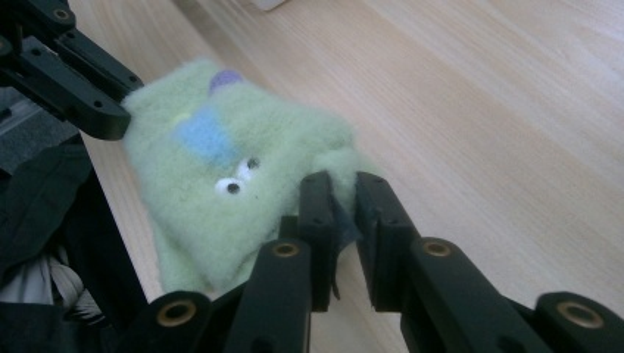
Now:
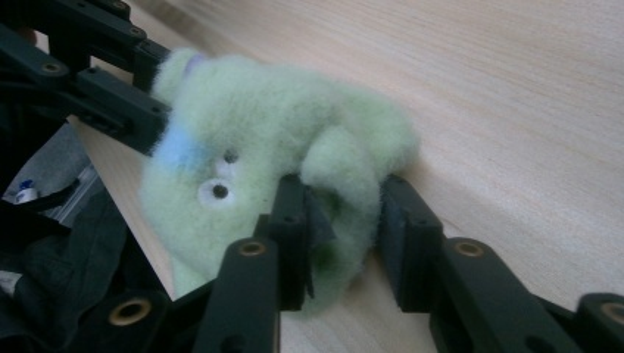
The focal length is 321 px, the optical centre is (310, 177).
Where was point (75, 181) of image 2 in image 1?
[6, 111]
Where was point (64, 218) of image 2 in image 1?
out of view
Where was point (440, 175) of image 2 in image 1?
hidden
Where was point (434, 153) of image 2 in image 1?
hidden
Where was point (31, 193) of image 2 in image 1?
out of view
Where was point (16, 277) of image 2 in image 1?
out of view
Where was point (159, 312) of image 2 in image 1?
on the gripper
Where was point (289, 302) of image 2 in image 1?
on the gripper
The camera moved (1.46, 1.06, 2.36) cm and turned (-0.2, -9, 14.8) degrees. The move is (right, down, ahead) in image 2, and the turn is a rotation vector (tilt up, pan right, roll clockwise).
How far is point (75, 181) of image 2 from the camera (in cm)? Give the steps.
In image 1: (6, 111)
Lens distortion: small
Corrected for the turn = (6, 111) rotated by (0.2, 9, -14.8) degrees = (84, 182)
Shift in x = 84 - 75 = 9 px, too small to triangulate
Depth by eye ≈ 124.6 cm
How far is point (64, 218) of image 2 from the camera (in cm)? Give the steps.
In image 1: out of view, so can't triangulate
Depth by eye ≈ 120.2 cm
